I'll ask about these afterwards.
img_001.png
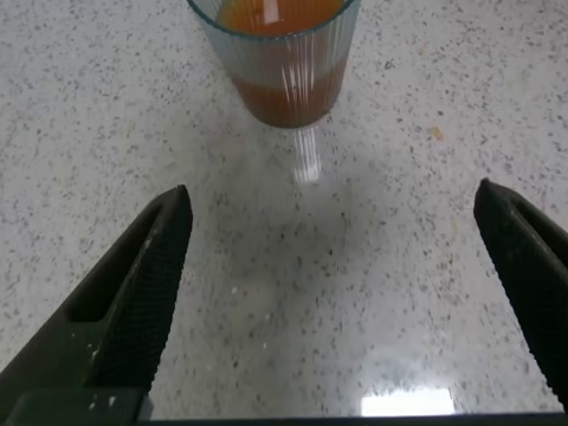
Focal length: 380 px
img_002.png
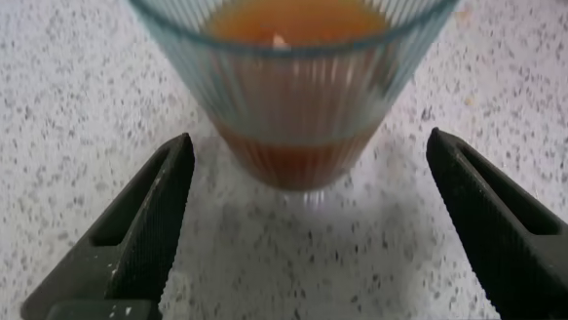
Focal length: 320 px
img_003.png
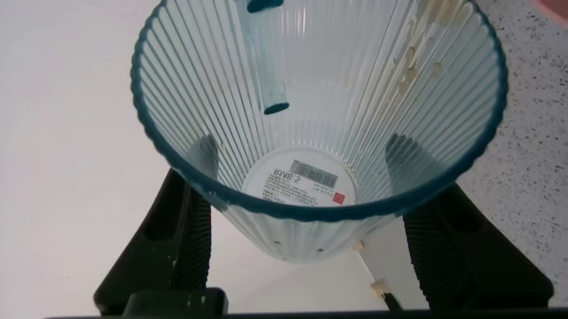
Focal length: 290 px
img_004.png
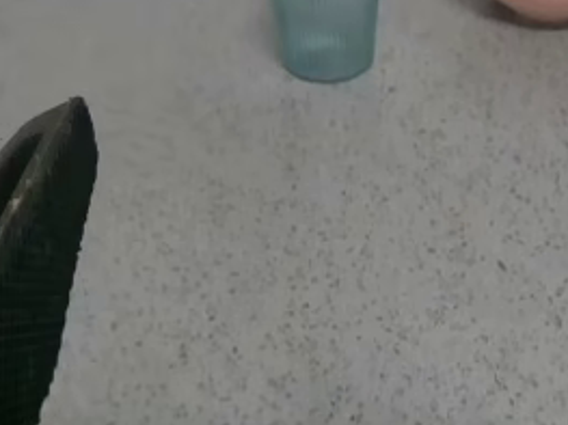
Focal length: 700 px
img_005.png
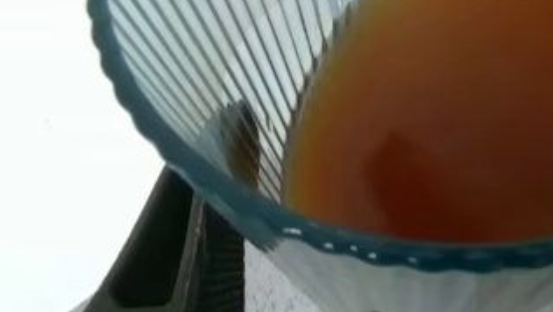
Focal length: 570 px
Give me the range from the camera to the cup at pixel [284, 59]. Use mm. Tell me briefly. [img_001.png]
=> Looks like 172 mm.
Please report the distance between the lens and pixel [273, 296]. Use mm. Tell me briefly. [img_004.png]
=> Approximately 373 mm.
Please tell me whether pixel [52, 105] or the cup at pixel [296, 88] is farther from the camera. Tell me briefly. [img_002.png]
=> Pixel [52, 105] is the farther one.
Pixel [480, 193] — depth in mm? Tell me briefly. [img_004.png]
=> Estimated at 417 mm.
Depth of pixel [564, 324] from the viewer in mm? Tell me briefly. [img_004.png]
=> It's 348 mm away.
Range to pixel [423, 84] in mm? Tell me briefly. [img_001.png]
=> Its depth is about 260 mm.
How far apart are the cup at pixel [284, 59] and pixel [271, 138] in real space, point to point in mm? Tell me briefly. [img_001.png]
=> Straight line: 93 mm.
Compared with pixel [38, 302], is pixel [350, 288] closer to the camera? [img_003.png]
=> No.
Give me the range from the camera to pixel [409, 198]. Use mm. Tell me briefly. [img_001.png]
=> Its depth is about 245 mm.
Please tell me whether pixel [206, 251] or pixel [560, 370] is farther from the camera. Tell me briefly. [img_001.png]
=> Pixel [206, 251], by depth.
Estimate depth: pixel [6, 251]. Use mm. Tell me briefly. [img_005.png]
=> Maybe 521 mm.
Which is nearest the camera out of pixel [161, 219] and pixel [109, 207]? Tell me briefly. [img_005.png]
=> Pixel [161, 219] is nearer.
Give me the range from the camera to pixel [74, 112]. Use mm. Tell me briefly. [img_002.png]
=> Somewhere near 181 mm.
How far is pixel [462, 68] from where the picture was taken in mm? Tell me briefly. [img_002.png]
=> Estimated at 181 mm.
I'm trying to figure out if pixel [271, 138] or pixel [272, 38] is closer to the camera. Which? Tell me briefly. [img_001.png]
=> Should be pixel [272, 38].
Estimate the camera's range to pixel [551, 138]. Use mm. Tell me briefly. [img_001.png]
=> 244 mm, roughly.
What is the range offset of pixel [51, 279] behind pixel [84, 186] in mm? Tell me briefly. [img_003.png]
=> by 115 mm
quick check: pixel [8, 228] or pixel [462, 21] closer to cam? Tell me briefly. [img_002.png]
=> Pixel [8, 228] sits closer.
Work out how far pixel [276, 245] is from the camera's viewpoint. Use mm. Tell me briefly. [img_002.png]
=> Maybe 147 mm.
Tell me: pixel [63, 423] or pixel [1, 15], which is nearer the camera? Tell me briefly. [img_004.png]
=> The closer one is pixel [63, 423].
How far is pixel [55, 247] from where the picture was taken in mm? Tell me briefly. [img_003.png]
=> That's 502 mm.
